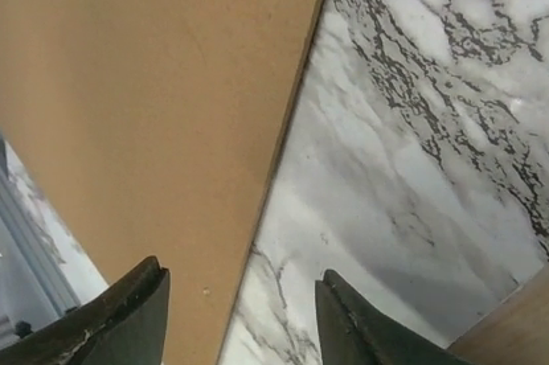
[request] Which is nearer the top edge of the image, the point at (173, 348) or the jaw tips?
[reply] the jaw tips
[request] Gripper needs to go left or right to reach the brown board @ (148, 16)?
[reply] left
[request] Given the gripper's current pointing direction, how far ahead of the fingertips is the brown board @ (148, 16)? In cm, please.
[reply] 11.1
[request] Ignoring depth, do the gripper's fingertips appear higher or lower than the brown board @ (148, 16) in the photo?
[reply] lower
